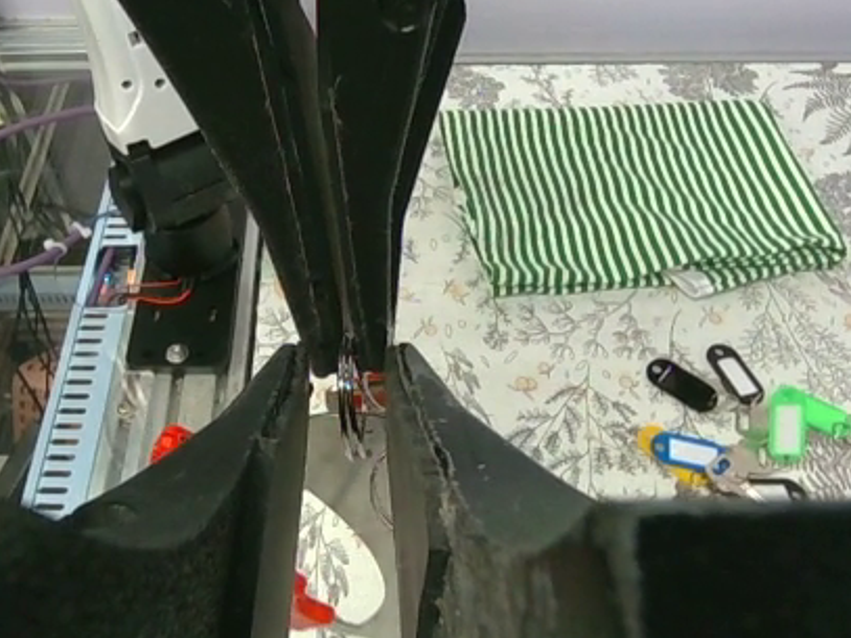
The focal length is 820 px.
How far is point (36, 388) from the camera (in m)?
0.552
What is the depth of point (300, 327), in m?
0.150
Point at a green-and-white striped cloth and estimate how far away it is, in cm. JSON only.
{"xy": [691, 195], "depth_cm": 63.4}
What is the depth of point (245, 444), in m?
0.096
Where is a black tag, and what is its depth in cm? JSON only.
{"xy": [668, 377], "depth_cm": 54.1}
